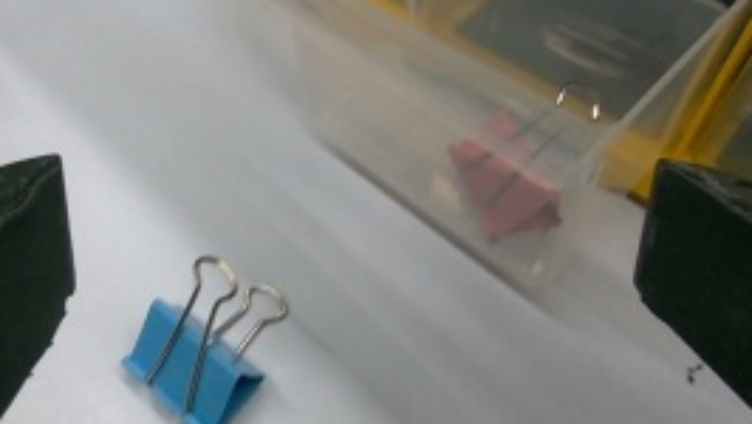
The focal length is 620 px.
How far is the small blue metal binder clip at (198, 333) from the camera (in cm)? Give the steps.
Physical size ~ 4.3 cm
Edges: (156, 299), (258, 381)
Size in pixels = sqrt((258 - 156)**2 + (381 - 299)**2) = 131 px
Depth = focal length * physical size / size in pixels = 620 * 4.3 / 131 = 20.4 cm
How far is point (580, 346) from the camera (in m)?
0.209
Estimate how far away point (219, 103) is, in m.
0.303
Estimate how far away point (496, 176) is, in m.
0.180
